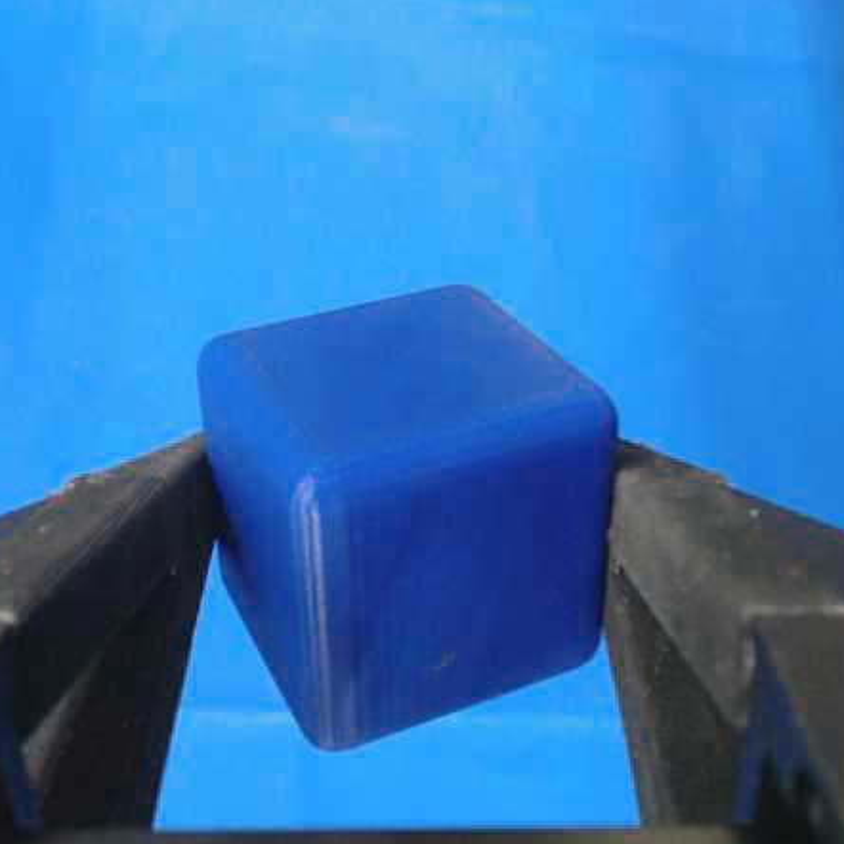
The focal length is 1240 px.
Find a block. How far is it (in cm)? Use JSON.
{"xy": [413, 457], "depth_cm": 12.7}
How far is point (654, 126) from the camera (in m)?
0.494
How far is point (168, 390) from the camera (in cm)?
41.7
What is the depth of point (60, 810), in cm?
11.2
